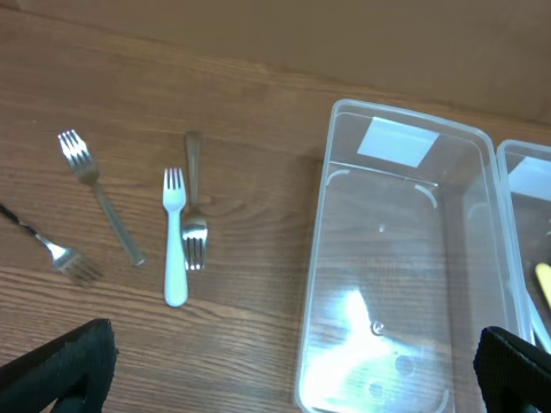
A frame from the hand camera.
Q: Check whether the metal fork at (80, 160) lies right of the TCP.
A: no
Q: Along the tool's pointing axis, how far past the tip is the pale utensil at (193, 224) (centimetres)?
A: 28.7 centimetres
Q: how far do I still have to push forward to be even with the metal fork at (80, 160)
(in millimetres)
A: 335 millimetres
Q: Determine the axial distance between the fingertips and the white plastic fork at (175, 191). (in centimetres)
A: 32.0 centimetres
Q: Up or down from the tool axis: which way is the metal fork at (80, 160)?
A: down
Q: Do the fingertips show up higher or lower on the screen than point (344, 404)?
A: higher
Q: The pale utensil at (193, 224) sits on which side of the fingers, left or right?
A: left
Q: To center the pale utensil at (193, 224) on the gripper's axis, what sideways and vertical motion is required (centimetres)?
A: 11.4 centimetres left and 12.4 centimetres down
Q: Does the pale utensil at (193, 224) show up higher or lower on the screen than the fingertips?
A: higher
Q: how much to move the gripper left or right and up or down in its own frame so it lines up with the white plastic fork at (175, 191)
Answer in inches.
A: 5.5 inches left and 3.9 inches down
